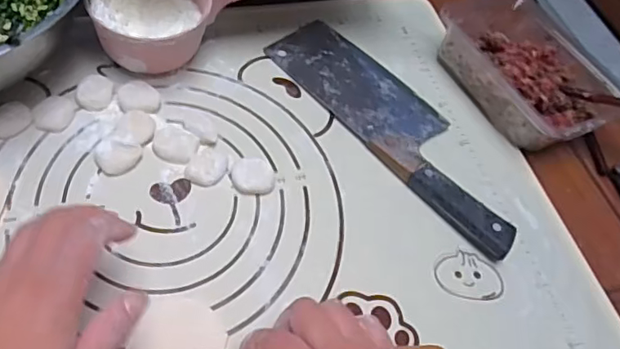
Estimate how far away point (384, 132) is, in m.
0.505
